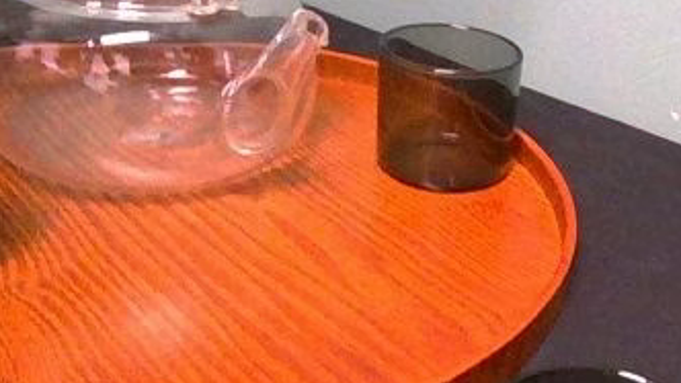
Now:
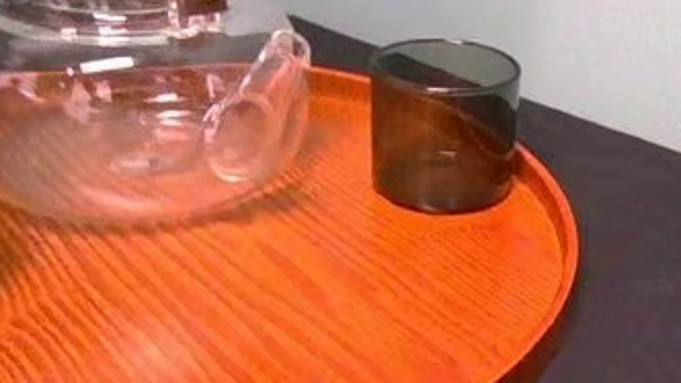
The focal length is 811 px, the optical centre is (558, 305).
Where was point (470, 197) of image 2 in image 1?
[471, 177]
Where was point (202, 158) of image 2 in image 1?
[216, 132]
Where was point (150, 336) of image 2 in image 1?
[171, 299]
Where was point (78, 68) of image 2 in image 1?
[99, 41]
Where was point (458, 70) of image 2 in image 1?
[461, 56]
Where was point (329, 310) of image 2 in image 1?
[340, 278]
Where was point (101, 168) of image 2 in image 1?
[116, 140]
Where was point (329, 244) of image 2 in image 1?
[337, 217]
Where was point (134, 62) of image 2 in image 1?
[151, 37]
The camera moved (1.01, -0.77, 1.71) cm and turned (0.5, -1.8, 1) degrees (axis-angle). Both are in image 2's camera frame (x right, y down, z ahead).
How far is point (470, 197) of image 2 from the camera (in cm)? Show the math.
In image 1: (471, 177)
Lens distortion: small
Corrected for the turn = (471, 177) rotated by (-0.5, 1.8, -1) degrees = (495, 186)
Disparity in x = 495 - 470 = 25 px
Pixels from centre = 495 - 558 = -63 px
Depth = (focal length * move right - pixels from centre * move ahead) / disparity = (811 * 1.01 - (-63) * 1.71) / 25 = (819.11 - (-107.73)) / 25 = 926.84 / 25 = 37.1 cm
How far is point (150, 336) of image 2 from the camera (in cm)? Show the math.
In image 1: (171, 299)
Lens distortion: small
Corrected for the turn = (171, 299) rotated by (-0.5, 1.8, -1) degrees = (202, 313)
Disparity in x = 202 - 150 = 52 px
Pixels from centre = 202 - 558 = -356 px
Depth = (focal length * move right - pixels from centre * move ahead) / disparity = (811 * 1.01 - (-356) * 1.71) / 52 = (819.11 - (-608.76)) / 52 = 1427.87 / 52 = 27.5 cm
